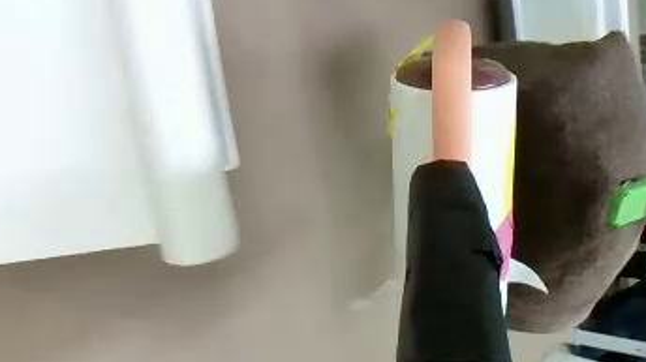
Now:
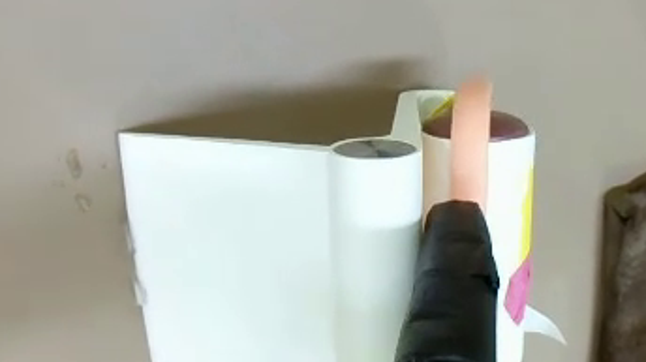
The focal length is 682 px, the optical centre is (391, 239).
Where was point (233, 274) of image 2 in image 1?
[26, 100]
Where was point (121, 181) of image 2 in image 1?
out of view
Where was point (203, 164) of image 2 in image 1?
out of view
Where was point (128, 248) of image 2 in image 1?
out of view
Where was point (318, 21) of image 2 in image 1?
out of view
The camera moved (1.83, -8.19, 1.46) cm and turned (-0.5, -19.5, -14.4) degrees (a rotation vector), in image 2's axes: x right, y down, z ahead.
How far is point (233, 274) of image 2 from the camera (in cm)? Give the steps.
In image 1: (26, 100)
Lens distortion: too large to triangulate
Depth ≈ 22.2 cm
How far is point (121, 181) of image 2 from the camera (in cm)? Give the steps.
In image 1: out of view, so can't triangulate
Depth ≈ 22.9 cm
